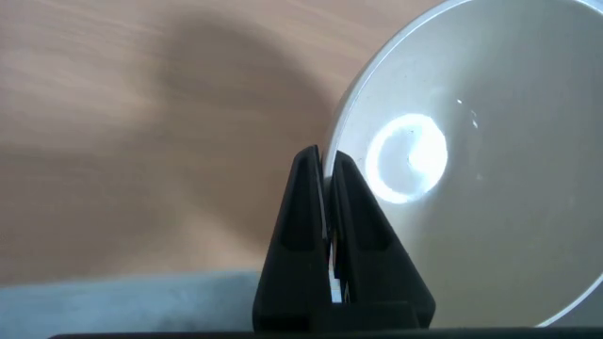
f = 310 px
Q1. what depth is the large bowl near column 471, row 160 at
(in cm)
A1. 16.9 centimetres

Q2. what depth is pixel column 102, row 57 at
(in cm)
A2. 17.1 centimetres

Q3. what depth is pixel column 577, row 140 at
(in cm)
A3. 14.3 centimetres

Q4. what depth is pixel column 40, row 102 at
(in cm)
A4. 14.6 centimetres

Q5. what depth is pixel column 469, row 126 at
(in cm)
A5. 16.4 centimetres

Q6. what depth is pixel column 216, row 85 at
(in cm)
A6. 20.2 centimetres

